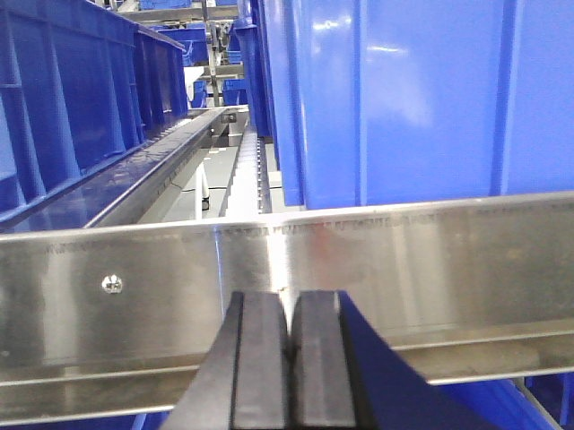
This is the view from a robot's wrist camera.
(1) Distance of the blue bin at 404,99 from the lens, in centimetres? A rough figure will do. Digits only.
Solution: 21
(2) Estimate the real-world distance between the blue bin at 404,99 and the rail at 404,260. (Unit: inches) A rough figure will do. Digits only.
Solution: 3
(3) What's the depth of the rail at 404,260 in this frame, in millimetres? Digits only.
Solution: 218
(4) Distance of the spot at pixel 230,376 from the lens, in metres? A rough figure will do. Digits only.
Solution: 0.08
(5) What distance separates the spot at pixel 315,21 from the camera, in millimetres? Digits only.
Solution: 203
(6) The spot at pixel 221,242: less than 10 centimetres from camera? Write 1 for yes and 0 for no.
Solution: 0
